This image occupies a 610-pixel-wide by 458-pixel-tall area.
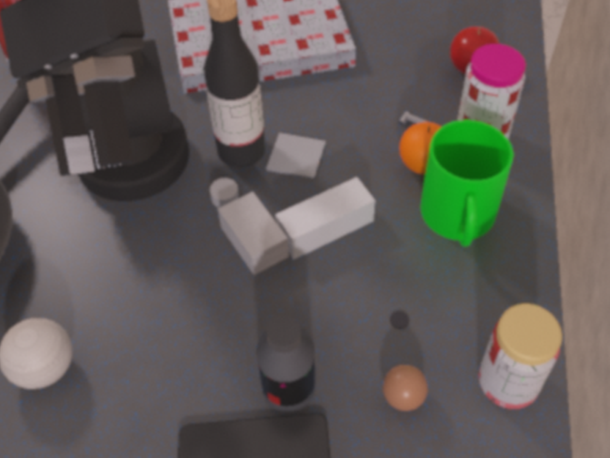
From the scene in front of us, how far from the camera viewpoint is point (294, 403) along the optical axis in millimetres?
753

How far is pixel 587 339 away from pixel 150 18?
880mm

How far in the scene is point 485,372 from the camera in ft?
2.459

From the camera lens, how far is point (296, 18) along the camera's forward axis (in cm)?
105.9

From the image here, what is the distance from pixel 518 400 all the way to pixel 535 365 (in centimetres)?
6.7

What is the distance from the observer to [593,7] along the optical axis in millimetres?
1473

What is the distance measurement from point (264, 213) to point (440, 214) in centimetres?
19.4

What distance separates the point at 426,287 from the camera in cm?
84.5

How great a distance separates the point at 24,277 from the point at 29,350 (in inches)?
5.66

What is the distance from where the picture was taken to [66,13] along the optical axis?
1.665ft

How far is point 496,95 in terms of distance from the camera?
853 millimetres

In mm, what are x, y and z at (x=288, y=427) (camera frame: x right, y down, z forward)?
(-15, 187, 752)

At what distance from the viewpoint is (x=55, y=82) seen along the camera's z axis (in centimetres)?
54.3

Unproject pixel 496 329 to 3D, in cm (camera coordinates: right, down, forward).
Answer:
(17.5, 9.2, 71.3)
